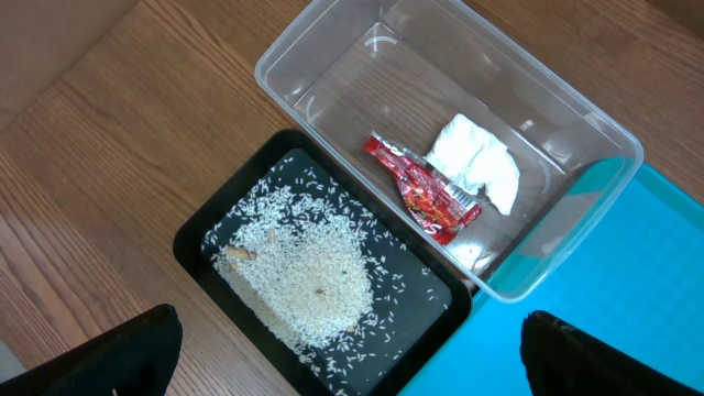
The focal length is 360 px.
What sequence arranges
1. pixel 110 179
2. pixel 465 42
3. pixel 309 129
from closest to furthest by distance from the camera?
1. pixel 309 129
2. pixel 465 42
3. pixel 110 179

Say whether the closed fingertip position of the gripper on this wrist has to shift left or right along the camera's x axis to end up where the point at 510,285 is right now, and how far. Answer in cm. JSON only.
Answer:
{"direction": "right", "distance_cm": 14.1}

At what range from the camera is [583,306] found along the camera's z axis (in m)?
0.38

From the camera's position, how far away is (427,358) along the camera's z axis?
14.14 inches

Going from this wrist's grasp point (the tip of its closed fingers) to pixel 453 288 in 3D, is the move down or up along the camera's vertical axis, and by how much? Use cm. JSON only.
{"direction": "down", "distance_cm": 6.2}

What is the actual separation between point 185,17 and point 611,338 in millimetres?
629

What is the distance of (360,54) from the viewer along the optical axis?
0.43 metres

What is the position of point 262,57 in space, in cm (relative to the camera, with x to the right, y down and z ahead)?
(-8.5, -13.2, 33.2)

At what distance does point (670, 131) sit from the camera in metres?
0.40

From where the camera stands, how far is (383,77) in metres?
0.43

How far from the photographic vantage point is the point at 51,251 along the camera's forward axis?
0.42 metres

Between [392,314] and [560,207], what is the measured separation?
20.7cm

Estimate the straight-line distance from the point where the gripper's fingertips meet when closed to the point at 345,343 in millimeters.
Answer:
314

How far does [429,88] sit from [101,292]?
45.3 centimetres

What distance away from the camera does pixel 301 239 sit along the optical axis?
404mm

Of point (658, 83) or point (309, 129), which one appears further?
point (658, 83)

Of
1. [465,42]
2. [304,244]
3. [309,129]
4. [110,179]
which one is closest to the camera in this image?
[309,129]

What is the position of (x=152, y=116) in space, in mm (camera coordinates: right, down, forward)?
(-251, -104, 443)

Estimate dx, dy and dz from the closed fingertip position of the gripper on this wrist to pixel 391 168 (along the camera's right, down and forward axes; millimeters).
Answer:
(40, -66, 279)

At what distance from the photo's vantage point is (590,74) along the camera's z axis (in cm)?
41.9

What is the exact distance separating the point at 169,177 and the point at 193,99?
0.333ft

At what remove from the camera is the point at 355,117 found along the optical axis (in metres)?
0.42

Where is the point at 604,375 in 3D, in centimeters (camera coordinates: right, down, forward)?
(4.7, 3.3, 6.6)

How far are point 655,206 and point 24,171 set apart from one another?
0.75 m

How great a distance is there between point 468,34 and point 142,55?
40.1cm

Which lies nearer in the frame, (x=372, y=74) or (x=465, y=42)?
(x=465, y=42)

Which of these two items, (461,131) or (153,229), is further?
(153,229)
